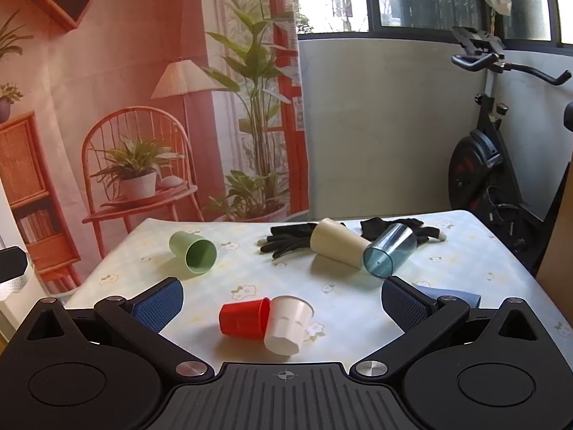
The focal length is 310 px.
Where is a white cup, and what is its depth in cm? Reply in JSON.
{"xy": [290, 314], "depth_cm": 39.1}
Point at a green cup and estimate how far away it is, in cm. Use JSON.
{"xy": [197, 252], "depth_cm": 59.1}
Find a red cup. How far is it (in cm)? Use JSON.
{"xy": [240, 319], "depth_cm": 39.9}
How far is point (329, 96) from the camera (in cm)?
145.2
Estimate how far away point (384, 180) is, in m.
1.62
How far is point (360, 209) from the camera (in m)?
1.70
